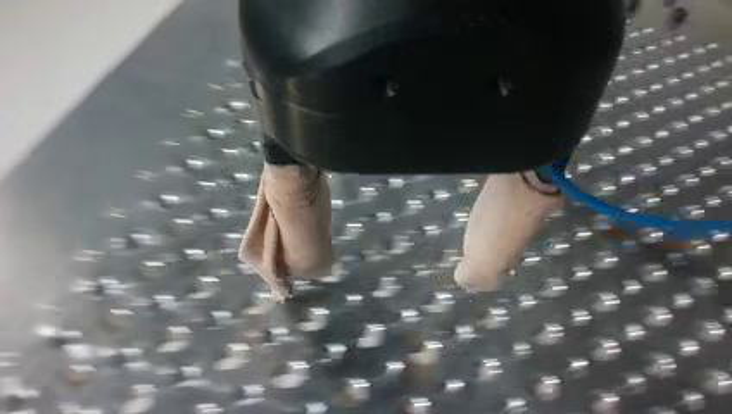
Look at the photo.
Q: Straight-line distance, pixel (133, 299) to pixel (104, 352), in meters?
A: Just about 0.020 meters.
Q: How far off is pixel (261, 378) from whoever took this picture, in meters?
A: Approximately 0.165 meters.
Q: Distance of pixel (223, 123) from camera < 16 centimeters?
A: no
